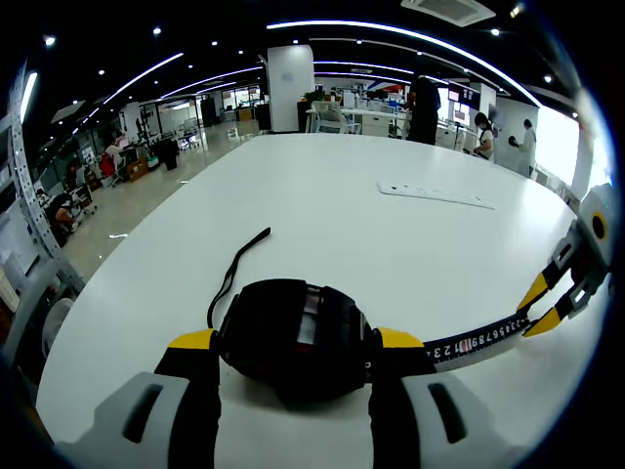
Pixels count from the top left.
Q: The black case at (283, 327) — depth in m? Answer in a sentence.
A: From the lens, the black case at (283, 327) is about 0.075 m away.
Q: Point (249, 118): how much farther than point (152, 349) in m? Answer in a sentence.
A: Behind point (152, 349), at a greater camera distance, sits point (249, 118), by 4.906 m.
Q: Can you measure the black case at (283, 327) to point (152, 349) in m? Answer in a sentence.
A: The distance of the black case at (283, 327) from point (152, 349) is about 0.162 m.
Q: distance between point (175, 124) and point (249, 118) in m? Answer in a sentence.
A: The segment joining point (175, 124) and point (249, 118) has a length of 2.135 m.
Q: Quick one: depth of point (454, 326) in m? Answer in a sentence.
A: The camera depth at point (454, 326) is 0.142 m.
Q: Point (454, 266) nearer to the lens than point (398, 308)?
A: No.
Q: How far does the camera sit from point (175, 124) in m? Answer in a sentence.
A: From where the picture was taken, point (175, 124) is about 4.189 m away.
